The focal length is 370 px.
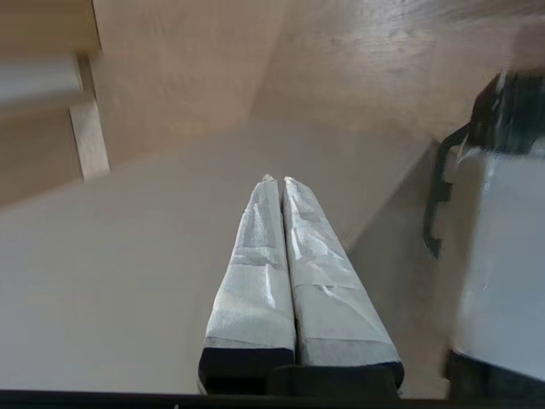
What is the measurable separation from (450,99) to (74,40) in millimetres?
1376

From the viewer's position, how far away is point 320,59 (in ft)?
3.353

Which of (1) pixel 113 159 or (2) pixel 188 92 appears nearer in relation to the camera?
(2) pixel 188 92

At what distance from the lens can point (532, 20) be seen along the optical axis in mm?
777

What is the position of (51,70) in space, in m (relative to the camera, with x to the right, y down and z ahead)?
(-0.869, -0.527, 1.403)

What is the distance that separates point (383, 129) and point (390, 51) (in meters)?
0.192

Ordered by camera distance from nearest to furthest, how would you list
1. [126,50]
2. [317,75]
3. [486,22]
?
[486,22] → [317,75] → [126,50]

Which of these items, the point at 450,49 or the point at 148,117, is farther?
the point at 148,117

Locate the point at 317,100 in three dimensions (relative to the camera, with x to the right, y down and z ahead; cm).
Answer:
(12.9, -29.8, 107.5)

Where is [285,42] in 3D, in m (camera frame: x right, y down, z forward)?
(0.036, -0.456, 1.055)

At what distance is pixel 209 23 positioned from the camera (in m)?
1.168

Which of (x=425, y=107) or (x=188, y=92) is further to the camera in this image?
(x=188, y=92)

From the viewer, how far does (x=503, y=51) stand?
816mm

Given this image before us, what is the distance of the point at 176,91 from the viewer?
4.404ft

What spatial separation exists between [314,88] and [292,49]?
124 mm

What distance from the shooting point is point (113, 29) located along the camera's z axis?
139.8cm

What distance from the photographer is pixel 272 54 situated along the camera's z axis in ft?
3.587

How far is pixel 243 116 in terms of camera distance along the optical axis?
1.230 metres

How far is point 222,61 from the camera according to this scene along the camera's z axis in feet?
3.945

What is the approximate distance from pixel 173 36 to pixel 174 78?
5.50 inches

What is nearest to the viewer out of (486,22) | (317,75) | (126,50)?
(486,22)

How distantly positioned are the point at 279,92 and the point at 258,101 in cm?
8.7

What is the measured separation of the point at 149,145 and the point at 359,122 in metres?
0.907
